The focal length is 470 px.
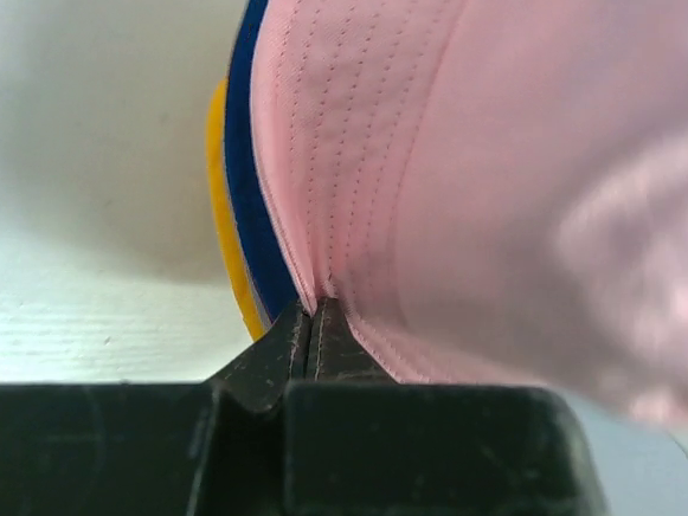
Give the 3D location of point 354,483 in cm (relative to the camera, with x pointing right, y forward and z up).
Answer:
(0.1, 3.0, -1.4)

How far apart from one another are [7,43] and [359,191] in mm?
151

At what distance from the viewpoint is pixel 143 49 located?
220 mm

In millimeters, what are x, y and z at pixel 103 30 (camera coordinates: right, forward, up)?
(-108, 204, 102)

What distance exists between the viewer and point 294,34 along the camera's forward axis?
13.7cm

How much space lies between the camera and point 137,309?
243 mm

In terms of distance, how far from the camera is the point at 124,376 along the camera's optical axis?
0.244 metres

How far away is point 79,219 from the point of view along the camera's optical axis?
210 mm

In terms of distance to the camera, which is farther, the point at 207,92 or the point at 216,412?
the point at 207,92

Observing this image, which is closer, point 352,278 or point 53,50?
point 352,278

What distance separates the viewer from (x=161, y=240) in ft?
0.809

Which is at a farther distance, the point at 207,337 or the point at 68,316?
the point at 207,337

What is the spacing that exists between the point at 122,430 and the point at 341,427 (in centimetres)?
1.5

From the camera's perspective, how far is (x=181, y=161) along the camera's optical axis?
9.75 inches

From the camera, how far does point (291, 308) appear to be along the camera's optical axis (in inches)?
5.07

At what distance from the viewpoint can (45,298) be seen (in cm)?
20.4

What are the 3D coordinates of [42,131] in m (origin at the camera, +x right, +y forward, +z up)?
(-0.127, 0.191, 0.053)

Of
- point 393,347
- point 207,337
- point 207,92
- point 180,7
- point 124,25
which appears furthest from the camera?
point 207,337

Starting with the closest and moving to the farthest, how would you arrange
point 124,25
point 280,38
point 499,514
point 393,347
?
point 499,514 < point 280,38 < point 393,347 < point 124,25

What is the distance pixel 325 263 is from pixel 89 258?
0.442 feet

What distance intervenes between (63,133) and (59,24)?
0.145 feet

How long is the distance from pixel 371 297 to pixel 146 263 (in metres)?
0.140
